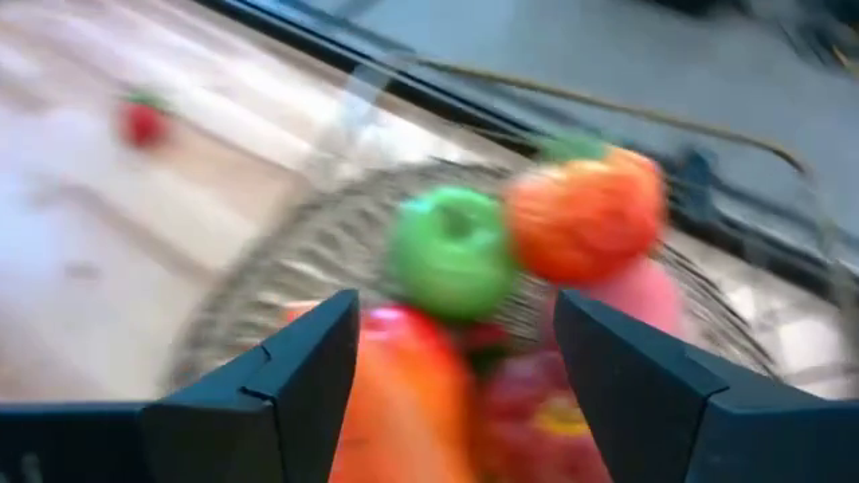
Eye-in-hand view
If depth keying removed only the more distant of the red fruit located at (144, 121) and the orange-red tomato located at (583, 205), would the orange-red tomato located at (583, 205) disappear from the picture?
No.
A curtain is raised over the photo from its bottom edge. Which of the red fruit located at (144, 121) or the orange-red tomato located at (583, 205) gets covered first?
The orange-red tomato.
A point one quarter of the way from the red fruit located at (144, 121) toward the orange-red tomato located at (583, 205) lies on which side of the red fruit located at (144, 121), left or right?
Right.
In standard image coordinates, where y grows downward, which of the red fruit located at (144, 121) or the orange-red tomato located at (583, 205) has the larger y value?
The orange-red tomato.
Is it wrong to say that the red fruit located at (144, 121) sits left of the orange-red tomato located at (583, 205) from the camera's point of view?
No.
